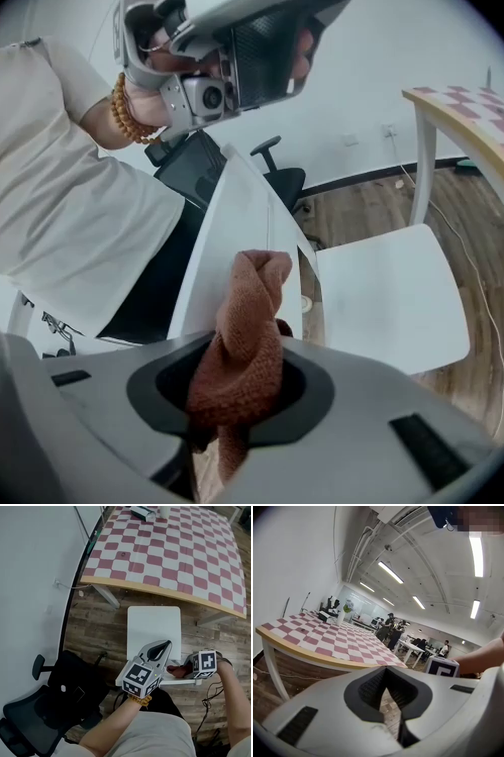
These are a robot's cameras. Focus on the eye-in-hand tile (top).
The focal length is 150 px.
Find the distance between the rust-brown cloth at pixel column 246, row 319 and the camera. ~3.3 inches
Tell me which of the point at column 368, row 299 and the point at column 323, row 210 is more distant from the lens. the point at column 323, row 210
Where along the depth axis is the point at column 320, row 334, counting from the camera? ~28.3 inches
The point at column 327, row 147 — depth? ~34.2 inches
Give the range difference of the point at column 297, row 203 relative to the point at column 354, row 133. ~20.3 inches
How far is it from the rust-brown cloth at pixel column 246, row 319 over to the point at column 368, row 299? ~17.8 inches
